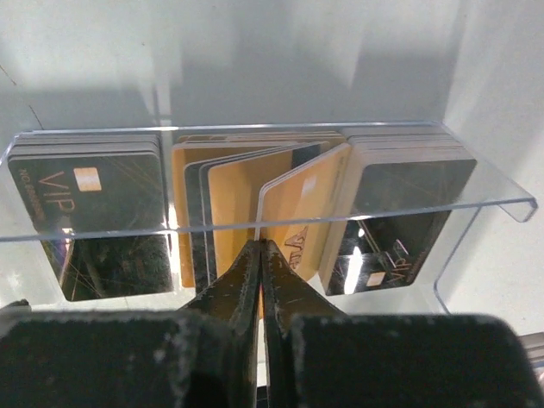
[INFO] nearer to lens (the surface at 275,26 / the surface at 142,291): surface at 275,26
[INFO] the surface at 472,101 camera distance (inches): 7.1
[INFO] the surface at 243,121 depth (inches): 6.3
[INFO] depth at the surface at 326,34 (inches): 5.7
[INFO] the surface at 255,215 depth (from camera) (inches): 6.2
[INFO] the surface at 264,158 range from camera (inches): 6.1
